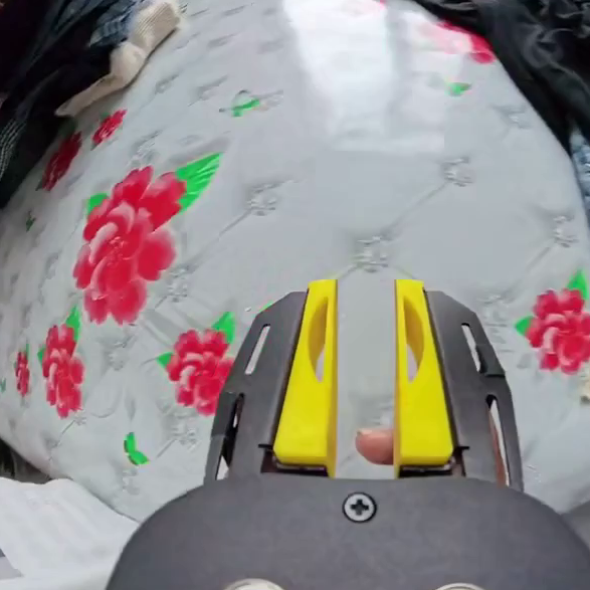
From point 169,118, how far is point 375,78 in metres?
0.28

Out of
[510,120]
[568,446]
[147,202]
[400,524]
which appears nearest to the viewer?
[400,524]

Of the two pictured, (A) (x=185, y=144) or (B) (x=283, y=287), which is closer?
(B) (x=283, y=287)

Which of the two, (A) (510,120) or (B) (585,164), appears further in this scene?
(A) (510,120)

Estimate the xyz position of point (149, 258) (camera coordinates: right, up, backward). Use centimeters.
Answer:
(-16.2, 3.8, -29.4)

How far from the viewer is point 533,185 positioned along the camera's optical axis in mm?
196

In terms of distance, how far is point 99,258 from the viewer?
324 millimetres

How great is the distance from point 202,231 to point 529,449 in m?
0.37

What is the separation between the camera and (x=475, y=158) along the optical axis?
8.50 inches

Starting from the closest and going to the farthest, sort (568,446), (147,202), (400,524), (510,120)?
1. (400,524)
2. (568,446)
3. (510,120)
4. (147,202)

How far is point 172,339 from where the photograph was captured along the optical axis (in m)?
0.27

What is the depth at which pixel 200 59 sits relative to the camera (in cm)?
36.3

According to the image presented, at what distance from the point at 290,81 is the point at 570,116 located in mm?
334

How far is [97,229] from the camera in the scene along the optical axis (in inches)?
13.27

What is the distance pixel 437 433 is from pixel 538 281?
0.22 m

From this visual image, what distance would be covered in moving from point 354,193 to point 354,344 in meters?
0.13

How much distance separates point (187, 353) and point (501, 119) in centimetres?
40.6

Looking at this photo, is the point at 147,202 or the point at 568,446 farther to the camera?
the point at 147,202

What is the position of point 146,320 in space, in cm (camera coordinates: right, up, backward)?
(-15.8, -2.6, -28.0)

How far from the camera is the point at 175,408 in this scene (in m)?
0.25

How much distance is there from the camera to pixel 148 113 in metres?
0.36

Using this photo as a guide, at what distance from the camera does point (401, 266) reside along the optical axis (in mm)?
219

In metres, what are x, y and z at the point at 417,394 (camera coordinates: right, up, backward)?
(0.031, -0.027, -0.067)
